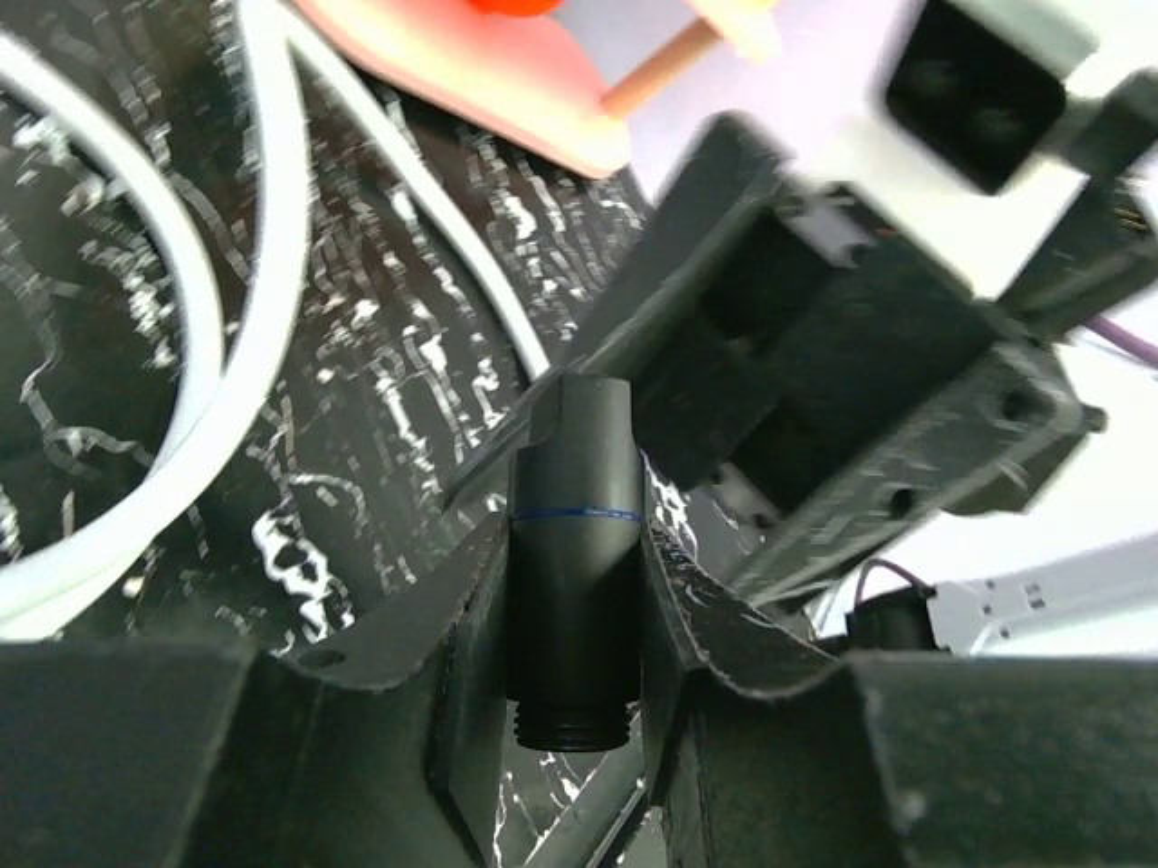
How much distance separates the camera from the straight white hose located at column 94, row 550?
0.201 meters, roughly.
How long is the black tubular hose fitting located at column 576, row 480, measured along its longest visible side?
I'd put the black tubular hose fitting located at column 576, row 480 at 0.064 meters.
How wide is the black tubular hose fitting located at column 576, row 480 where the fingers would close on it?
Best guess: 0.021 meters.
